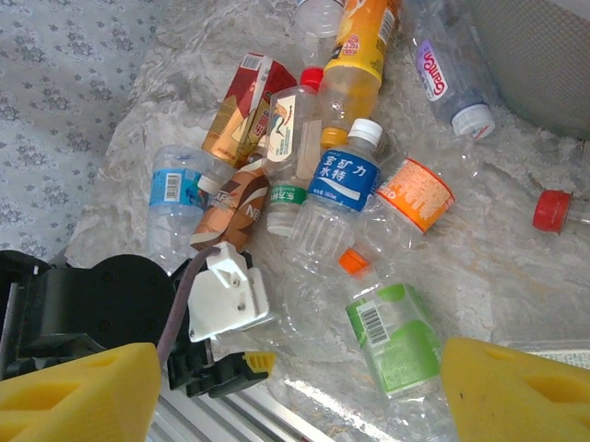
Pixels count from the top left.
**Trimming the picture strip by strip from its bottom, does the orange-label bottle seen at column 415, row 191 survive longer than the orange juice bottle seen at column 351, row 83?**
no

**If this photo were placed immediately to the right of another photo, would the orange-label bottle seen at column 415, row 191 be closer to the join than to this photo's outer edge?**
no

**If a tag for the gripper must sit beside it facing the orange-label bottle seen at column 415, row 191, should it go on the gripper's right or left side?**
right

